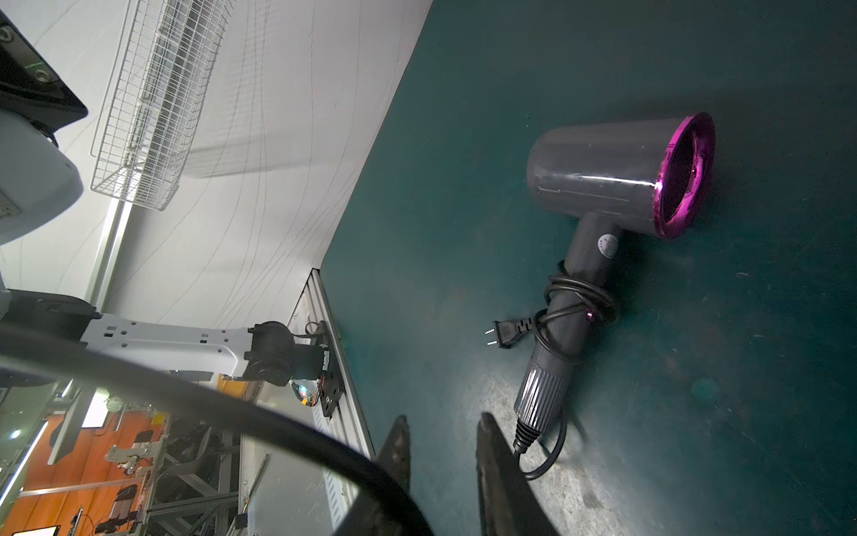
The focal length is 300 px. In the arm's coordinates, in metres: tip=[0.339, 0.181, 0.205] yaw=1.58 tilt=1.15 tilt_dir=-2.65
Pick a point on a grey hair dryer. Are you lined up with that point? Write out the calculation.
Grey hair dryer: at (623, 175)
Going straight down, the gripper lands at: (440, 432)
Offset right in the image ~ 0.050 m
Offset up in the image ~ 0.149 m
Image right, in the arm's axes = (cos(yaw), sin(yaw)) = (cos(1.58), sin(1.58)) = (-0.009, 1.000)
Image up, in the arm's axes = (-sin(yaw), cos(yaw)) = (-1.000, -0.009)
Move = offset right * image right + offset up * image up = 0.050 * (-0.009, 1.000) + 0.149 * (-1.000, -0.009) = (-0.149, 0.049) m
Target = tip + move = (0.339, 0.181) + (-0.149, 0.049) = (0.190, 0.230) m
Distance to move = sqrt((-0.149)**2 + 0.049**2) = 0.157 m
Lined up (within 0.02 m)? 0.157 >= 0.02, so no
